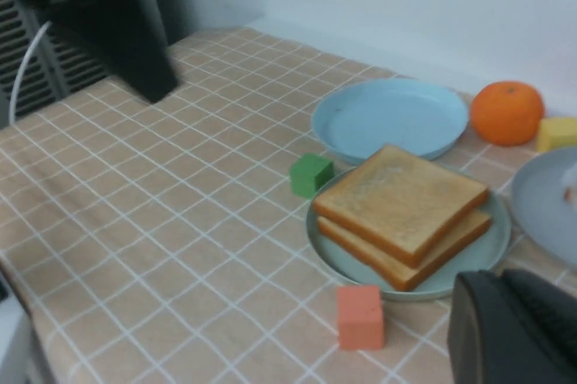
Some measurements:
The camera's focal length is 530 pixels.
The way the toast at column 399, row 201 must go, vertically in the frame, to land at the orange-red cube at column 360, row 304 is down.
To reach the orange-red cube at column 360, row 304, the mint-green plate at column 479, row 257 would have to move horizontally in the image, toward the left.
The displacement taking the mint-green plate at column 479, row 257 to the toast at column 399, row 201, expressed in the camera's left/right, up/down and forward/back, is 6.9 cm left, 4.9 cm up and 0.9 cm forward.
